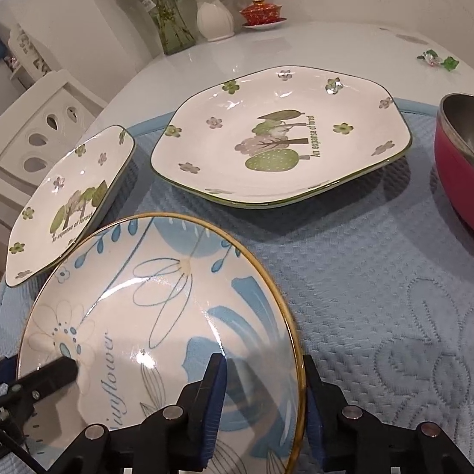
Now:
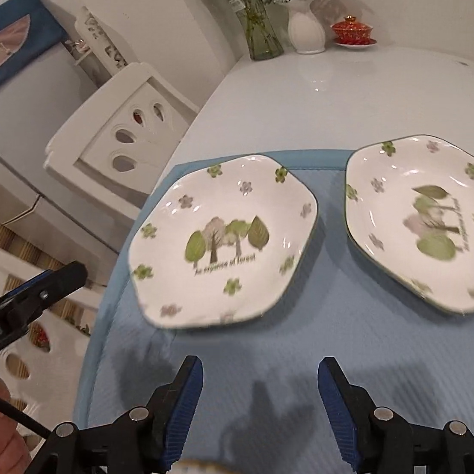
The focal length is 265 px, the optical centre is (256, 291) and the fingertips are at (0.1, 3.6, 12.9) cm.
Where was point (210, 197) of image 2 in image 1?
[76, 174]
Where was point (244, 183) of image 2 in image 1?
[101, 155]
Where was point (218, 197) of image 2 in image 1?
[82, 172]
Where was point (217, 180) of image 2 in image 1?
[82, 158]
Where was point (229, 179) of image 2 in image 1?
[91, 154]
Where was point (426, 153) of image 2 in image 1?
[278, 83]
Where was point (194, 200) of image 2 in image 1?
[65, 180]
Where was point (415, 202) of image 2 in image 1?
[255, 127]
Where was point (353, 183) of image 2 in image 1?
[179, 123]
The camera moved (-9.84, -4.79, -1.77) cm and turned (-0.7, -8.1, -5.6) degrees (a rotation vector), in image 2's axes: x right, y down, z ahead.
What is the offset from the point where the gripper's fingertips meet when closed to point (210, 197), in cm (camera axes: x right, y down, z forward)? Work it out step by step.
Same point in image 1: (76, 174)
Lens distortion: too large to triangulate
Depth by eye ≈ 24.7 cm
Right of the camera ≈ -4.5 cm
Down from the camera ≈ -9.3 cm
From the fingertips = (right, down, depth) - fingertips = (-4.5, -9.3, 24.7) - (0.1, 3.6, 12.9) = (-4.6, -12.9, 11.8) cm
Between the fingers? no
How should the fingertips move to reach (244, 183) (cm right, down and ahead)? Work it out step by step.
Same point in image 1: (101, 155)
Lens distortion: too large to triangulate
Depth by eye ≈ 23.9 cm
Right of the camera ≈ -1.1 cm
Down from the camera ≈ -10.4 cm
From the fingertips = (right, down, depth) - fingertips = (-1.1, -10.4, 23.9) - (0.1, 3.6, 12.9) = (-1.2, -14.0, 11.0) cm
Between the fingers? no
